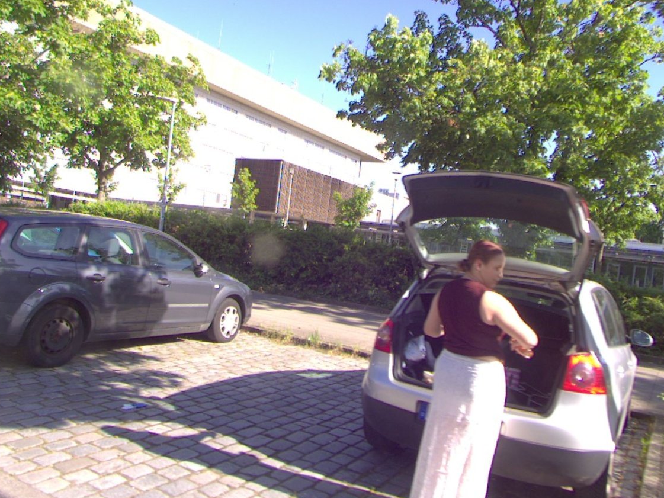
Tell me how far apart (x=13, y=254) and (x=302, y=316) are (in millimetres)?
6047

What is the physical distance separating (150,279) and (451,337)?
4379 millimetres

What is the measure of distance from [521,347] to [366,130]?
1151 cm

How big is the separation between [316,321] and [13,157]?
70.3ft

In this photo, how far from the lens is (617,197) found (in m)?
27.0

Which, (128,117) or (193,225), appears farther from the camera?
(128,117)

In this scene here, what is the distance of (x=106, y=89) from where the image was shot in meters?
20.0

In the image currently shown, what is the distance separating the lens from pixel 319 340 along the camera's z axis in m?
8.63

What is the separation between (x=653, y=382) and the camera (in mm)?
8081

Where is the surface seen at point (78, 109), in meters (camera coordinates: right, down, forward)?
(-8.35, -4.42, 19.33)

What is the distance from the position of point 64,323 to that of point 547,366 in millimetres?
4569

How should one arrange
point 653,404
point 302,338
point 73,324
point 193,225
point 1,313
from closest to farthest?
point 1,313
point 73,324
point 653,404
point 302,338
point 193,225

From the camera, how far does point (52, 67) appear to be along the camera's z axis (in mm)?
9774

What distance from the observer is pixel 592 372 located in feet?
11.4

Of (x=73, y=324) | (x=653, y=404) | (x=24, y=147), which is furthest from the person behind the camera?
(x=24, y=147)

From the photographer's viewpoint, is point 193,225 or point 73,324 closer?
point 73,324

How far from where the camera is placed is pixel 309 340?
341 inches

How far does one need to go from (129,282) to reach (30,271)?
3.75 ft

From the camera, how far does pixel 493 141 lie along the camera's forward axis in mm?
11040

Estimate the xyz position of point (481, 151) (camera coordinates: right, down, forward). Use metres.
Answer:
(3.11, -1.96, 12.17)

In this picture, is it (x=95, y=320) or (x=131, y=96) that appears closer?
(x=95, y=320)

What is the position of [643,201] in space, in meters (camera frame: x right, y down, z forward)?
(12.73, -1.90, 23.89)

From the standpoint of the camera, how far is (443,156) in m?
13.9
